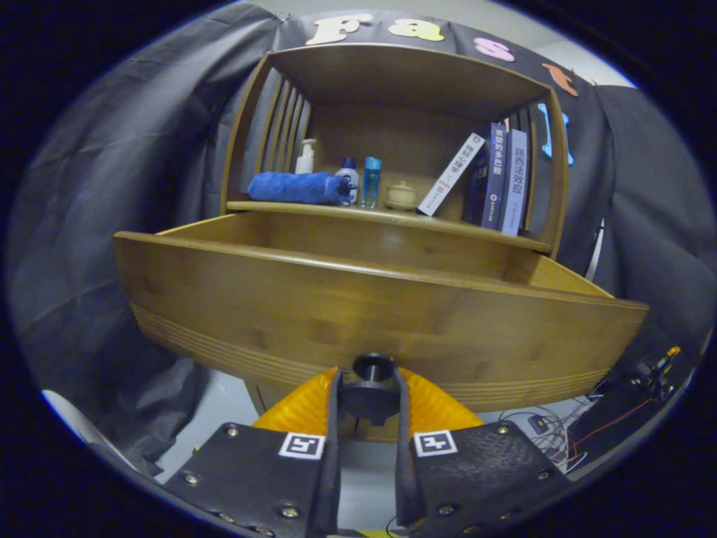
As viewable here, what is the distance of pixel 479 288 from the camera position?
132mm

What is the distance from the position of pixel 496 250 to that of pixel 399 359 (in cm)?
36.8

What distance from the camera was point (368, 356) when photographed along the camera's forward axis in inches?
5.74

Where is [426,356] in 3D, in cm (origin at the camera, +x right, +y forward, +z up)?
(4.4, 14.7, -6.6)

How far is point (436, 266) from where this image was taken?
0.43 m

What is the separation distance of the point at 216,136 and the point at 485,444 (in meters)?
0.97

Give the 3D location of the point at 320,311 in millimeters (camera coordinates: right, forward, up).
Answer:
(-24, 145, -30)

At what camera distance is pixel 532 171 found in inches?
13.92

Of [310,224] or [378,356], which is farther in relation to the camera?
[310,224]

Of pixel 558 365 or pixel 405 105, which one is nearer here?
pixel 558 365

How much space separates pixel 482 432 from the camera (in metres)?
0.06

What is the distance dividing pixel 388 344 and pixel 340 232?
1.035ft

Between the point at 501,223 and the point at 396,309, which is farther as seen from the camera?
the point at 501,223

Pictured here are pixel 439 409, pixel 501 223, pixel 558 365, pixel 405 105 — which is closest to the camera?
pixel 439 409

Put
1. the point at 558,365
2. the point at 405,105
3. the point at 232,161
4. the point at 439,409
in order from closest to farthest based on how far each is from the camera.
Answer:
the point at 439,409
the point at 558,365
the point at 232,161
the point at 405,105

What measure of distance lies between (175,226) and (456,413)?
0.89 m

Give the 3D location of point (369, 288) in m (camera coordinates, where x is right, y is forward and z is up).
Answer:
(0.006, 0.139, -0.012)

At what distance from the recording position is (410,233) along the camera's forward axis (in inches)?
16.36

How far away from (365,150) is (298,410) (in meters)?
0.70

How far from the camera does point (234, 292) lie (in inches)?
5.81

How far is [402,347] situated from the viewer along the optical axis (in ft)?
0.48

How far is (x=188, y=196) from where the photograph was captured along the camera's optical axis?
2.078 feet

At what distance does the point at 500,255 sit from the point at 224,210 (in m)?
0.50
